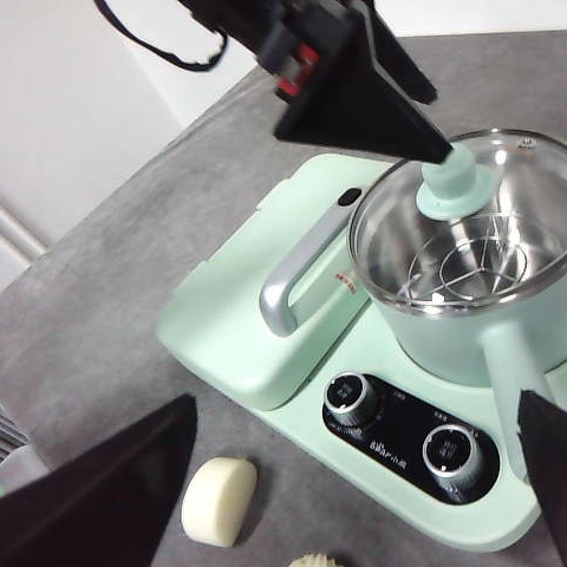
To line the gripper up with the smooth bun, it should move ten centimetres left and twenty-two centimetres down.
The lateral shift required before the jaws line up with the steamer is seven centimetres right.
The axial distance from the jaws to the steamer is sixteen centimetres.
